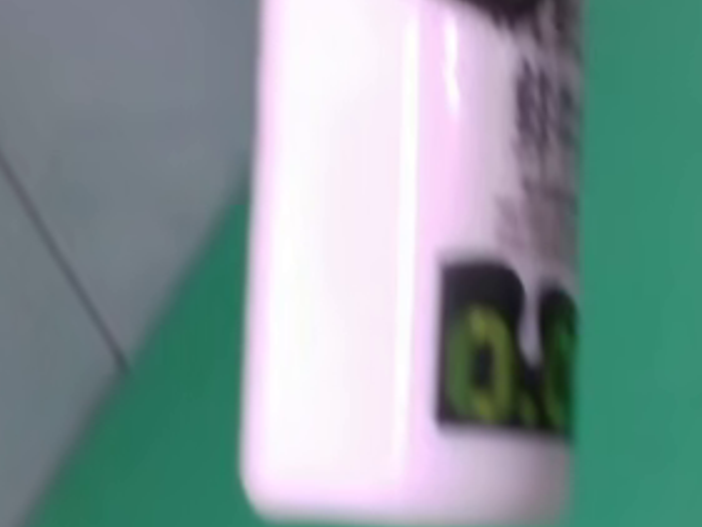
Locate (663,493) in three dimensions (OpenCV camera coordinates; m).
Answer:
(0.086, 0.063, 0.410)

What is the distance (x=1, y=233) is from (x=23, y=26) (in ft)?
0.24

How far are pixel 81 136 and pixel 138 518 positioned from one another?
0.513ft

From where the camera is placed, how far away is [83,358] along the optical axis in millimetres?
572

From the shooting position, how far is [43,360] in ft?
1.82

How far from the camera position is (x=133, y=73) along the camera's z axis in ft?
1.95

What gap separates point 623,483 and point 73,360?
234mm

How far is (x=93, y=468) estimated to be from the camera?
51.0 centimetres

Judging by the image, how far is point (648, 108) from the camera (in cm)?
53.7

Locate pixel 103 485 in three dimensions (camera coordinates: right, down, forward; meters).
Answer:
(-0.080, 0.073, 0.502)

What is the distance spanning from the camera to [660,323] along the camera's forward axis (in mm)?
458

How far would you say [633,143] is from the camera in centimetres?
52.6

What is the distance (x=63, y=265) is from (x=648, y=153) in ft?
0.70

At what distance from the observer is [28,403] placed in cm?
54.7
